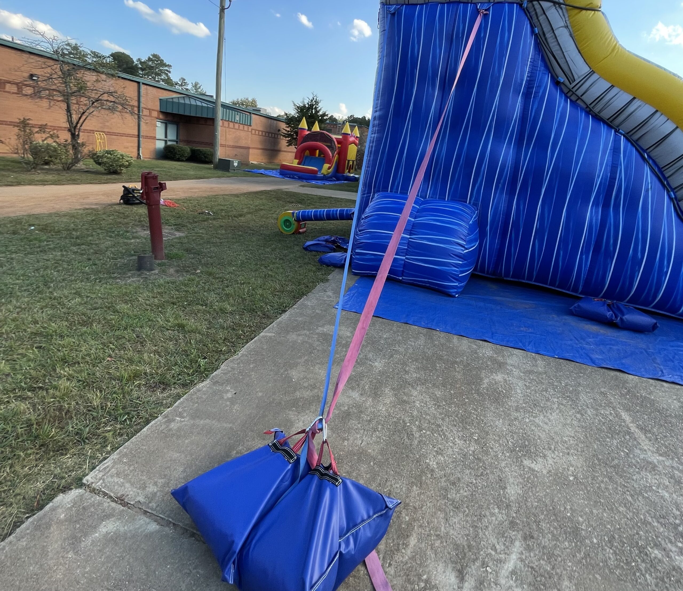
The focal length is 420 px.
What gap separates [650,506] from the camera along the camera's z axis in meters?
1.95

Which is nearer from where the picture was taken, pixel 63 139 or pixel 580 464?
pixel 580 464

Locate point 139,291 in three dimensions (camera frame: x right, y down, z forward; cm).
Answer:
(-177, -3, 370)

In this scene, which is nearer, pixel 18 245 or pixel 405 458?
pixel 405 458

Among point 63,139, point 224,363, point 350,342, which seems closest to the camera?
point 224,363

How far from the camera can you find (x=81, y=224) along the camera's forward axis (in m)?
5.94

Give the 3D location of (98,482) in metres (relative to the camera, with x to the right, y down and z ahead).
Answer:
(-1.00, 0.77, 1.74)

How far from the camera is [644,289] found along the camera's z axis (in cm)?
429

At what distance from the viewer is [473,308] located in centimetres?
422

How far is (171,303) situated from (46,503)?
207cm

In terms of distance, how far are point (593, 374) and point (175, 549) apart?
117 inches

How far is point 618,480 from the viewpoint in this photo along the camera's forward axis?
2094 millimetres

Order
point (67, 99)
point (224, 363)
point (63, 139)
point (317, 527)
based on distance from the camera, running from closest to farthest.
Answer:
point (317, 527) → point (224, 363) → point (67, 99) → point (63, 139)

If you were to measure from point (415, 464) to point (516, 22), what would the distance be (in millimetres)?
4719

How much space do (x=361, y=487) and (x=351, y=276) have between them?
3548mm

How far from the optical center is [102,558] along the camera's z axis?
1447 mm

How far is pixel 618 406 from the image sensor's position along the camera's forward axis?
9.01 ft

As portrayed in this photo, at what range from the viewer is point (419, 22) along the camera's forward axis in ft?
15.9

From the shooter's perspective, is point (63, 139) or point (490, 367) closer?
point (490, 367)

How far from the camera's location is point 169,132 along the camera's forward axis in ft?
80.5

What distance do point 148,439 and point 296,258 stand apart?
11.7ft

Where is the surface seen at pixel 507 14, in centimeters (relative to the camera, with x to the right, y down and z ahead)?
(177, -301, 452)

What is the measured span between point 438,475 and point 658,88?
4397 millimetres
